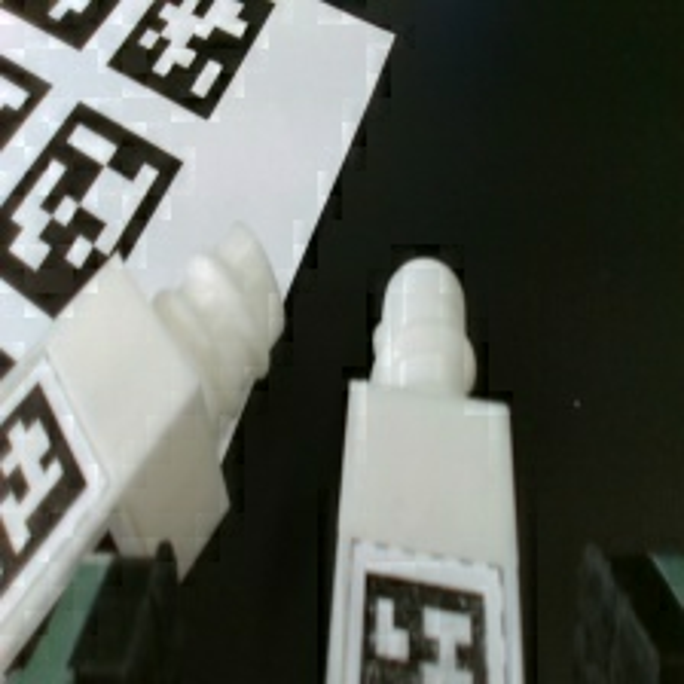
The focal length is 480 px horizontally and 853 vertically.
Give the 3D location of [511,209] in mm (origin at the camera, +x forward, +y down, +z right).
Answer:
(152, -23, 52)

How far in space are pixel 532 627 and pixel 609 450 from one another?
0.035 m

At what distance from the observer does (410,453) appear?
8.7cm

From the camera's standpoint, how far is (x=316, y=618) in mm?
106

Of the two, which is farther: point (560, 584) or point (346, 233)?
point (346, 233)

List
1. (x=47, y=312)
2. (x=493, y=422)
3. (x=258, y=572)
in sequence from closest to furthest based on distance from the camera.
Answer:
(x=493, y=422) < (x=258, y=572) < (x=47, y=312)

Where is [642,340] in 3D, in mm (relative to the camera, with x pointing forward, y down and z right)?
(133, 1, 81)

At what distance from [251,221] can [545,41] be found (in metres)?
0.118

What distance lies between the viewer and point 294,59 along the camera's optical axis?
7.11 inches

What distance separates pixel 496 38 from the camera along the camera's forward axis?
18.5 cm

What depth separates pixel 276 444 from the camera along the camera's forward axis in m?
0.122

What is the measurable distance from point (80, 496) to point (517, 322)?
0.357 ft

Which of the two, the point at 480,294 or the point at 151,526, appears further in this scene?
the point at 480,294

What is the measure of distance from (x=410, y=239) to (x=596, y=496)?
64mm

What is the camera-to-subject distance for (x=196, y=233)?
0.488 ft

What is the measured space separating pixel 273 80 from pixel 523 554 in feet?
0.405

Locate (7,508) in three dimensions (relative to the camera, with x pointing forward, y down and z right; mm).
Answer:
(84, 17, -59)

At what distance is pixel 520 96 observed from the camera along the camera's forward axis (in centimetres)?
17.2

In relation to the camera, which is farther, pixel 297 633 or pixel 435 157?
pixel 435 157

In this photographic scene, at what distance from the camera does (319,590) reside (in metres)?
0.108

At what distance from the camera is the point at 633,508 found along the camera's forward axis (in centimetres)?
11.5

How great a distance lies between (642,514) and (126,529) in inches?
4.49

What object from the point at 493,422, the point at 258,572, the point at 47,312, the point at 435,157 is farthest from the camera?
the point at 435,157
